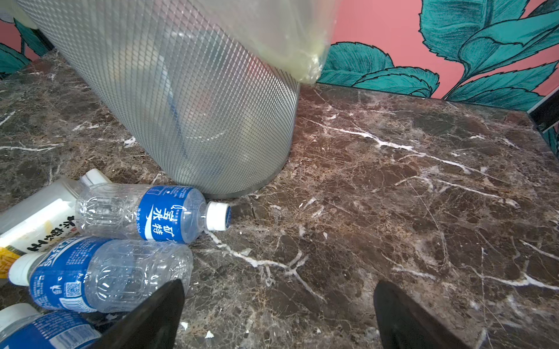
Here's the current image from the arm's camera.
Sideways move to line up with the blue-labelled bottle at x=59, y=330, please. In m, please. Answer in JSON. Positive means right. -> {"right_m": -0.179}
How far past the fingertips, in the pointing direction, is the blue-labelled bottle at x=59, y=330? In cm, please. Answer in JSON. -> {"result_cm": 3.2}
